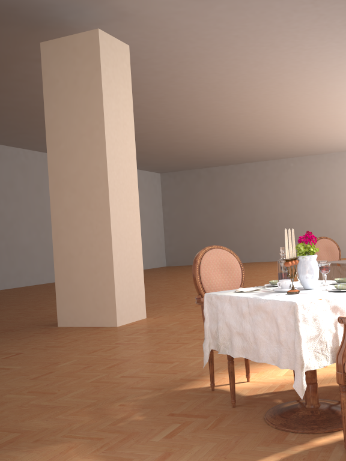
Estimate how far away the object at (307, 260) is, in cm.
276.8
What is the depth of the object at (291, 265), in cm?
260.5
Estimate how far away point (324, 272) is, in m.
2.841
